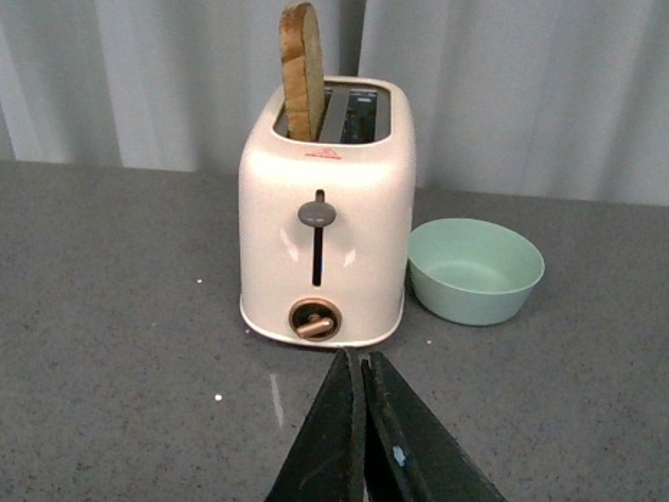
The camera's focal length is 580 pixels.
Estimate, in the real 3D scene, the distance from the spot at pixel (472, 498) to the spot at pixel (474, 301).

16.4 in

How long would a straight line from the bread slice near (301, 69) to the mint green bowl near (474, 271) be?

10.7 in

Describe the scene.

A pale toaster with a slice of bread sticking out of one slot stands on a dark speckled surface, with a light green bowl beside it on the right. Pale grey curtains hang behind them. The dark tips of a gripper point in from the bottom of the view.

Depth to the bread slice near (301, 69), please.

15.7 in

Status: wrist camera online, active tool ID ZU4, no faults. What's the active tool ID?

ZU4

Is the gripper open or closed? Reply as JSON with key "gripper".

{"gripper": "closed"}

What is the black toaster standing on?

The toaster is actually a pale cream colour, and it stands on a dark grey speckled surface.

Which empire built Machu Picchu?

Machu Picchu was built by the Inca Empire.

